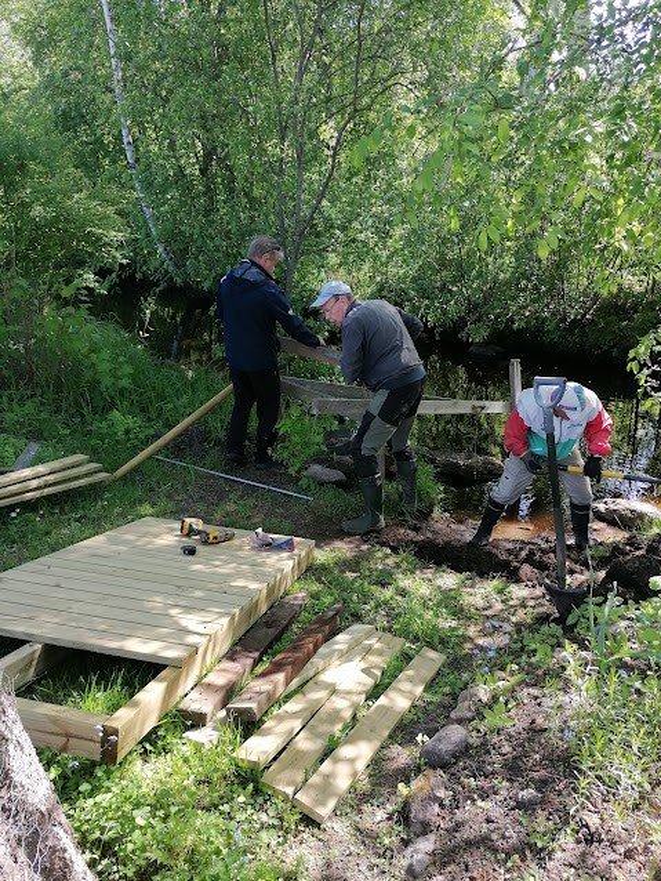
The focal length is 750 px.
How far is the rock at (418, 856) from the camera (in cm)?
292.0
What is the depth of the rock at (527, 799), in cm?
306.1
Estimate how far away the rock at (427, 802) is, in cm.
317.0
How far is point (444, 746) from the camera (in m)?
3.47
